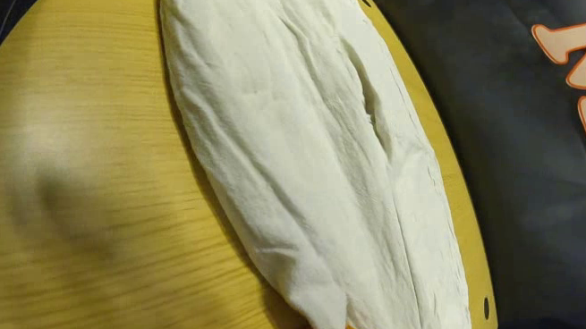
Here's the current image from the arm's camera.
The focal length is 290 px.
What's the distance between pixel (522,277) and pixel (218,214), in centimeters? I'd say 72.8 cm.
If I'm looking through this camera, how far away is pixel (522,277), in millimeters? Pixel (522,277) sits about 474 mm away.
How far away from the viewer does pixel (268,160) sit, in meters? Roughly 0.140 m from the viewpoint.
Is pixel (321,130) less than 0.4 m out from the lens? Yes.
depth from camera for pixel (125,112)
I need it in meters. Roughly 0.106 m.
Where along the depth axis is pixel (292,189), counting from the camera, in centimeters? About 14.4 cm.
